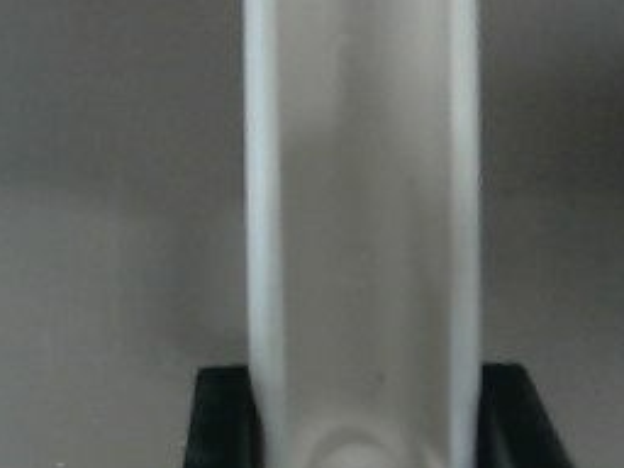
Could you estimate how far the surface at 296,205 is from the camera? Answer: 6.2 inches
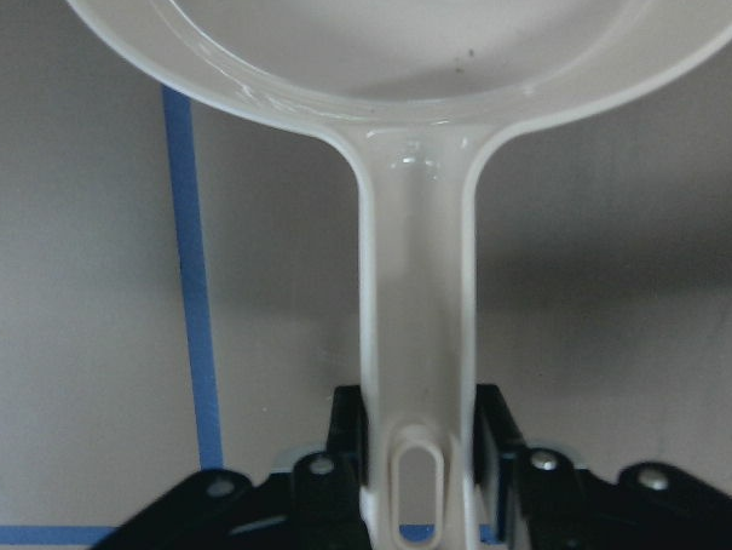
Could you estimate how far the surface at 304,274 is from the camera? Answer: 8.7 inches
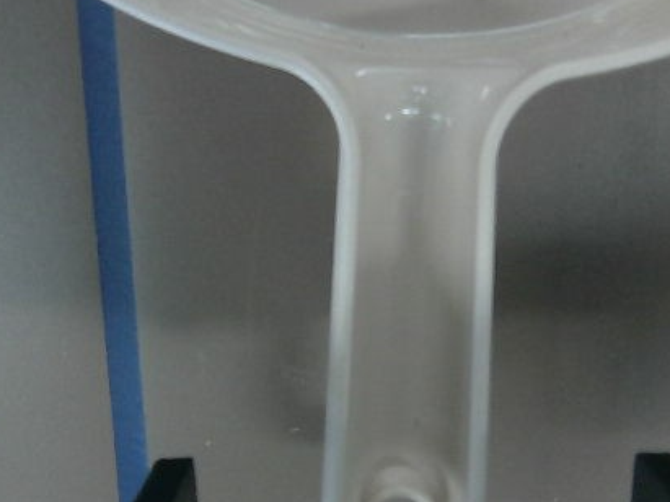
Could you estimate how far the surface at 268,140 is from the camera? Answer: 8.5 inches
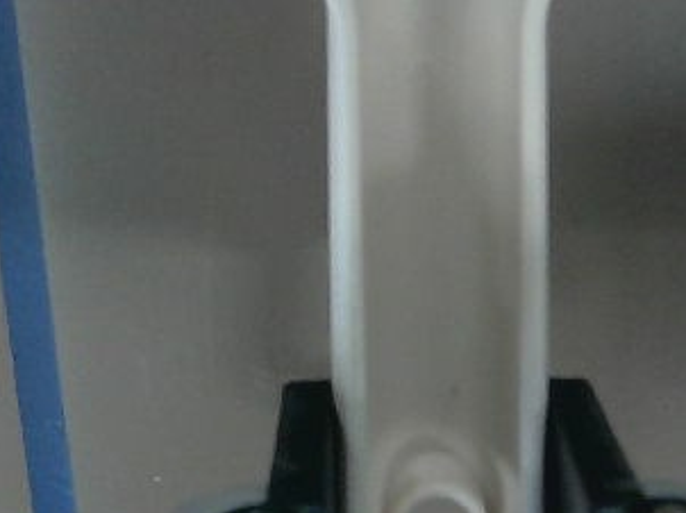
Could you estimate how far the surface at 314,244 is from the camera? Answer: 8.8 inches
